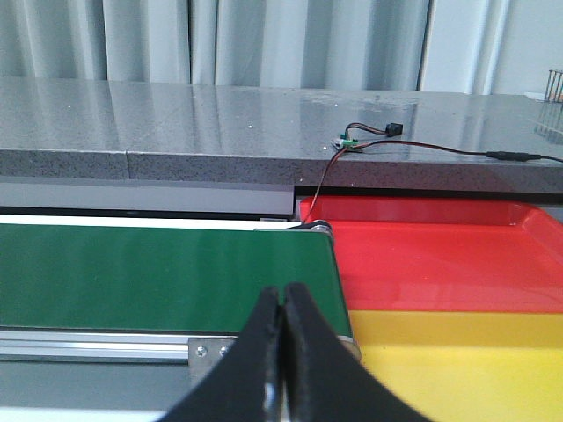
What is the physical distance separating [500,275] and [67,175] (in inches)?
21.46

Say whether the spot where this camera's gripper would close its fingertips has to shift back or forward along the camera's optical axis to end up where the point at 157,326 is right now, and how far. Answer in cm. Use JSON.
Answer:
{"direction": "forward", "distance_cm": 17.8}

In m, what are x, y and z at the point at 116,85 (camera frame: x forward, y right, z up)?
(1.039, -0.387, 0.274)

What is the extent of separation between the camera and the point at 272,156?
564 millimetres

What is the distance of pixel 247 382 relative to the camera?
71 mm

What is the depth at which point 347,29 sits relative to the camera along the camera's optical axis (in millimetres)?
1072

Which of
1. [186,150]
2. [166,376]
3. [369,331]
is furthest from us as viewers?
[186,150]

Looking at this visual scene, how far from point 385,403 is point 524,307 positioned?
1.443ft

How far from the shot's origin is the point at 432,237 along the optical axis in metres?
0.565

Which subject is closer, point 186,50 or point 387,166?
point 387,166

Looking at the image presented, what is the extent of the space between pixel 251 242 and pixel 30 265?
0.606ft

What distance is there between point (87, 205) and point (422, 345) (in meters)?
0.470

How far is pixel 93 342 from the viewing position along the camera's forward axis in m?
0.290

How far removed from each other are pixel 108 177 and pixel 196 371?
1.176 ft

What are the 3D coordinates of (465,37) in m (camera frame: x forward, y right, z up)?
(1.054, 0.451, 0.394)

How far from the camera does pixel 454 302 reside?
0.437 m

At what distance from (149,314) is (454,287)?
31.8 cm

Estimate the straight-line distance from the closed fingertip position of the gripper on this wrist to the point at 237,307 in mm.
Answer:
208

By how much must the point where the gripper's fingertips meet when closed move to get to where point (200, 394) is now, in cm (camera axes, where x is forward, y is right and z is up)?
(-4.8, -1.5, 0.2)

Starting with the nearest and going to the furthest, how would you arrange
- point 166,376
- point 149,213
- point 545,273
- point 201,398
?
point 201,398 < point 166,376 < point 545,273 < point 149,213

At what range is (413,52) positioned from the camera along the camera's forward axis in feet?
3.532

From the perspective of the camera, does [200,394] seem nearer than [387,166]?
Yes

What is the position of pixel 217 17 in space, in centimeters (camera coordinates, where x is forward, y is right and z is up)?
(105.0, -14.7, 44.3)

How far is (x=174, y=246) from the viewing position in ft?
1.292

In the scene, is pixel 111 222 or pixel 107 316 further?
pixel 111 222

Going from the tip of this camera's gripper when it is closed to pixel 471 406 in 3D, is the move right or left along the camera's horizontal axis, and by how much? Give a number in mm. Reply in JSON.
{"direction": "right", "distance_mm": 138}

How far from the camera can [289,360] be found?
0.091 metres
